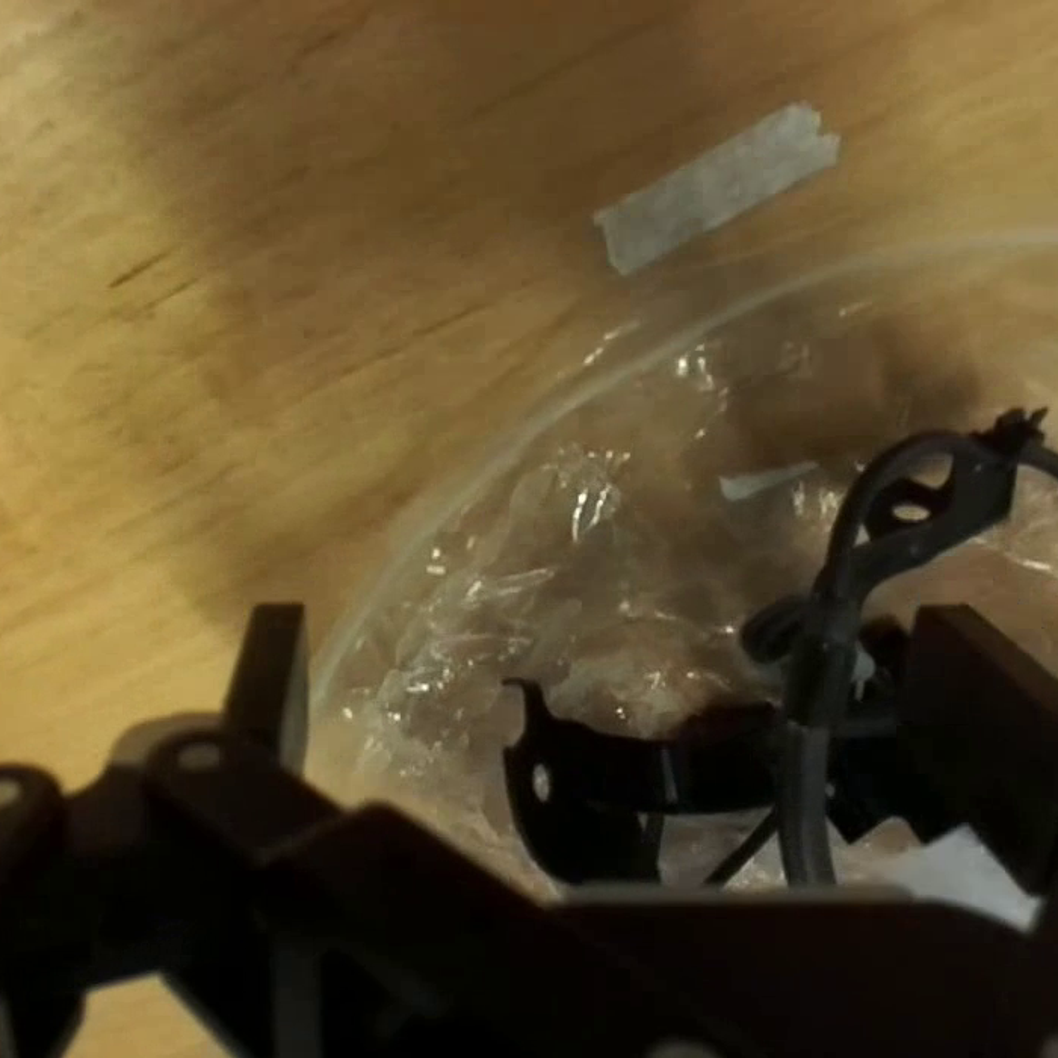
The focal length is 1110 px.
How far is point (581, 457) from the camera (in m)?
0.222
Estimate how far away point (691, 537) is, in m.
0.234
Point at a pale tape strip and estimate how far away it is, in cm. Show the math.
Location: (715, 186)
Endpoints: (606, 246), (822, 127)
Apparent span = sqrt((822 - 606)**2 + (246 - 127)**2) = 247 px
True span ~ 4.1 cm
Depth = focal length * true span / apparent span = 1110 * 4.1 / 247 = 18.4 cm
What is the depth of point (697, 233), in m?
0.201
